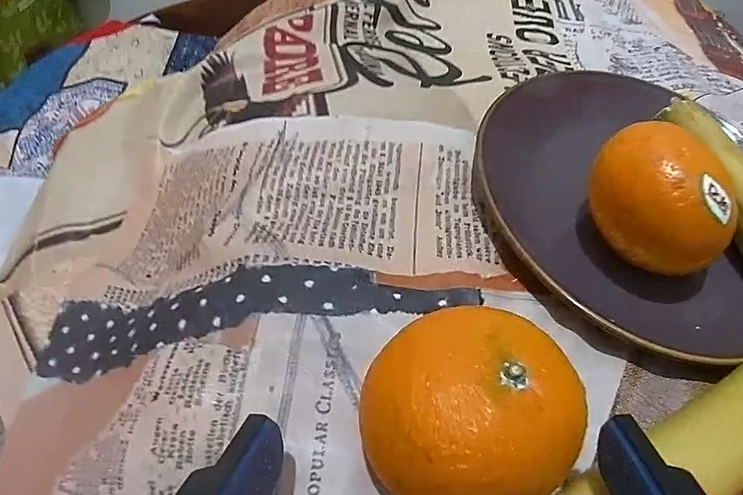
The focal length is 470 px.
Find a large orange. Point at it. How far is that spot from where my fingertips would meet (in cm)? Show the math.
Where the fingertips would meet: pixel (441, 419), depth ≈ 13.1 cm
Large orange: pixel (472, 405), depth ≈ 10.7 cm
Ahead = object depth - fingertip depth = 10.7 - 13.1 = -2.4 cm
Right of the fingertips ≈ 0.7 cm
Down from the fingertips ≈ -1.0 cm
Straight-line distance = sqrt(ahead^2 + right^2 + down^2) = sqrt((-2.4)^2 + 0.7^2 + (-1.0)^2) = 2.7 cm
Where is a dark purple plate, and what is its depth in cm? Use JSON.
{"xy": [545, 132], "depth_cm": 22.7}
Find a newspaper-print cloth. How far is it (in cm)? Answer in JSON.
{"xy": [226, 242], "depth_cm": 17.8}
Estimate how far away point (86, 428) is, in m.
0.135
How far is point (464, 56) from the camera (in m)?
0.339
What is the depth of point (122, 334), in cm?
16.6
